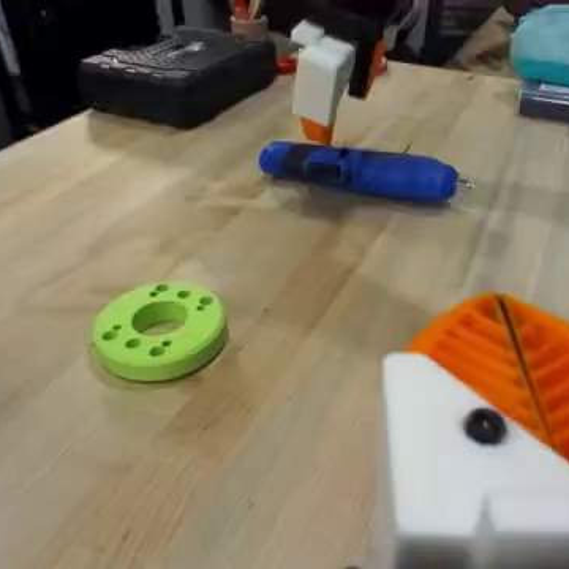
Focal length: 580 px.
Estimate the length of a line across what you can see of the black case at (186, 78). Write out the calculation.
True size ≈ 25.7 cm
Edges: (79, 78), (272, 78)
Size in pixels = 272 - 79 = 193 px
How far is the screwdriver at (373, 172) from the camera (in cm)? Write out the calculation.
True size ≈ 20.5 cm
Edges: (259, 156), (457, 184)
Size in pixels = √((457 - 259)² + (184 - 156)²) = 200 px
Distance from the camera = focal length × true size / size in pixels = 580 × 20.5 / 200 = 59.5 cm
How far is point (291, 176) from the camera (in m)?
0.602
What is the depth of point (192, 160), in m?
0.648
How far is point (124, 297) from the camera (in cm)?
41.7
